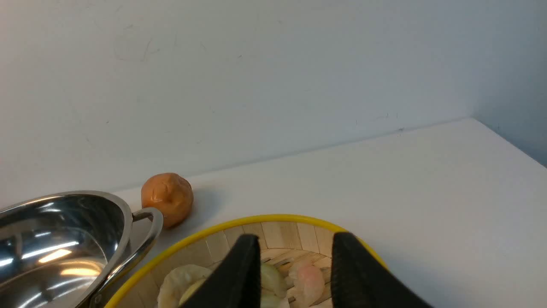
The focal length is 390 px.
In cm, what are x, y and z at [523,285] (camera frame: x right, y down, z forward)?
(20.0, 10.3, 32.2)

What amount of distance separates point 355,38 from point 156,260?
1.283 feet

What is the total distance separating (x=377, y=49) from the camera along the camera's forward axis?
55.1cm

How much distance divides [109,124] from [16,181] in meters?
0.188

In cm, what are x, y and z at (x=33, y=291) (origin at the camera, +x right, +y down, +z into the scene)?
(-27.6, 14.5, 43.2)

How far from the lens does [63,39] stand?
524 mm

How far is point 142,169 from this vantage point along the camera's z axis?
62.2 centimetres

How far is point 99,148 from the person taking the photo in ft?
1.970

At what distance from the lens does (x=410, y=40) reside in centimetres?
54.6

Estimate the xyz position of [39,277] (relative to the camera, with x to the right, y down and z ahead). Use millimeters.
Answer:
(-278, 134, 446)

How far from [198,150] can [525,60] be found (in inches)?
19.94

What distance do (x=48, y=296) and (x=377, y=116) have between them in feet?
1.611

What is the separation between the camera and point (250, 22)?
52.8cm

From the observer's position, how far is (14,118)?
0.568 metres

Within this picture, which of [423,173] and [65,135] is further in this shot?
[65,135]

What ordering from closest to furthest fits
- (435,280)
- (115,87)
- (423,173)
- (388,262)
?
(435,280) → (388,262) → (423,173) → (115,87)

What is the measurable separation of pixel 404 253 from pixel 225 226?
0.177 meters

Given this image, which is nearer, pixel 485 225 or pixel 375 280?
pixel 375 280

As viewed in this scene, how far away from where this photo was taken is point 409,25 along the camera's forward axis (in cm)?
53.6

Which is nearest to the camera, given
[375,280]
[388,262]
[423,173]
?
[375,280]

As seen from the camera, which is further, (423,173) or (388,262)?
(423,173)

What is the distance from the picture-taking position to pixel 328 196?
0.493 m

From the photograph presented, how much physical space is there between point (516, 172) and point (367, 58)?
9.52 inches
